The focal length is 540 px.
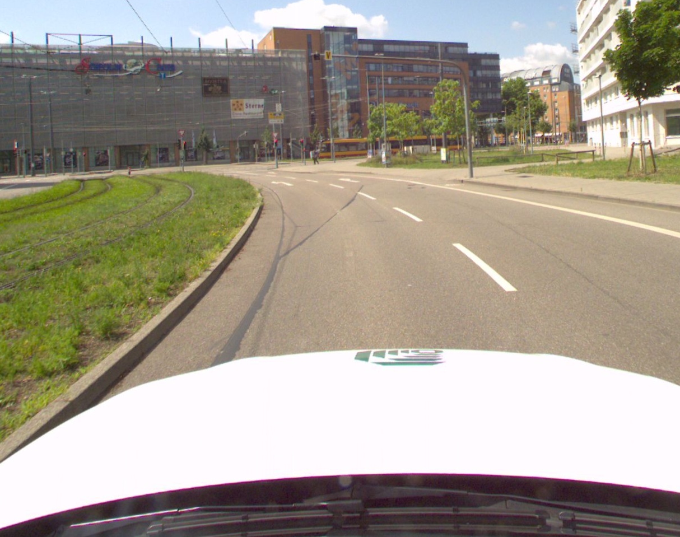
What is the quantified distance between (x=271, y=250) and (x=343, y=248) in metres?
1.14

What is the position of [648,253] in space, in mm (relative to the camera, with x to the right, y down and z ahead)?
(4204, -183, 7159)

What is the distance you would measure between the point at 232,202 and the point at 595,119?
68.4 m

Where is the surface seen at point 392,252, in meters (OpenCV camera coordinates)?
(0.82, -0.26, 8.26)

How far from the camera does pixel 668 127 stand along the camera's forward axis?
41.1m

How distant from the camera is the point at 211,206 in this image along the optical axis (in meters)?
16.4

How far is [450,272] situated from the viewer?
265 inches

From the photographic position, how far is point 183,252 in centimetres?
835

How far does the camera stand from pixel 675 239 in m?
7.93

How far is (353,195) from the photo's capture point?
64.0 feet

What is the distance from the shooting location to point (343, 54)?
73.7ft

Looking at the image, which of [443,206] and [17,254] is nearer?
[17,254]

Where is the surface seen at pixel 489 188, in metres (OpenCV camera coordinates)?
(5.66, -2.91, 19.88)

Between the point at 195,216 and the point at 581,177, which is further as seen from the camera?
the point at 581,177

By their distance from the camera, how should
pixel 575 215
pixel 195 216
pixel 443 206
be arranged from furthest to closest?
pixel 443 206 → pixel 195 216 → pixel 575 215

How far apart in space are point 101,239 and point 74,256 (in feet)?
6.46

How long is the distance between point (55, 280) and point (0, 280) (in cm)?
82

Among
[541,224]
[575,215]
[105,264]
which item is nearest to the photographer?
[105,264]

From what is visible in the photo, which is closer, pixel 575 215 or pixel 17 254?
pixel 17 254

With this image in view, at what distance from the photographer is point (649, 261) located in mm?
6668

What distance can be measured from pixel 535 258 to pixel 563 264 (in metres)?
0.44

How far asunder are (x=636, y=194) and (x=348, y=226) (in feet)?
26.0

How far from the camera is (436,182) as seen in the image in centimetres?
2492
